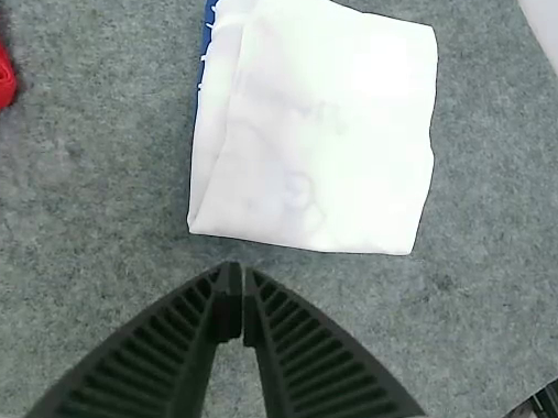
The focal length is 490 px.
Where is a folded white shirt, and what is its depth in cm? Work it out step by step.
Location: (319, 120)
Edge pixels: (304, 249), (327, 0)
Size in pixels = √((327 - 304)² + (249 - 0)²) = 250 px
True size ≈ 15.9 cm
Depth = focal length × true size / size in pixels = 490 × 15.9 / 250 = 31.2 cm
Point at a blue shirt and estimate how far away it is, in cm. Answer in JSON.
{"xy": [208, 15], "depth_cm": 34.7}
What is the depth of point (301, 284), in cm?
33.3
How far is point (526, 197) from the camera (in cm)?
38.6
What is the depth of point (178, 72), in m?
0.35
